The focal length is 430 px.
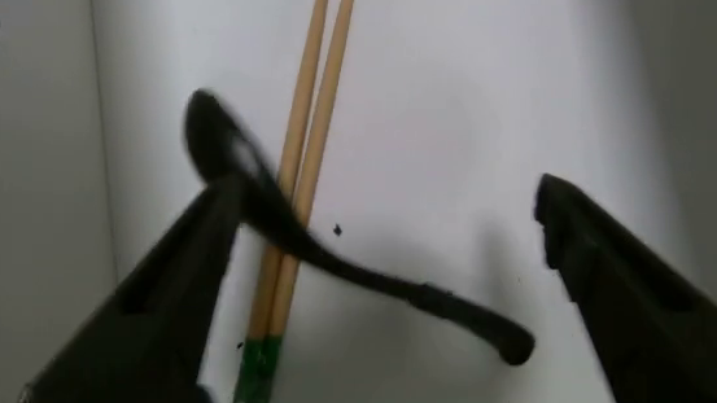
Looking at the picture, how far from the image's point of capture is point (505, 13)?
0.184 meters

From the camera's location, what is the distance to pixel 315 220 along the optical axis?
0.582ft

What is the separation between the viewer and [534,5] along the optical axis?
0.184 meters

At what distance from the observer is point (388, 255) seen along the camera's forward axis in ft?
0.571
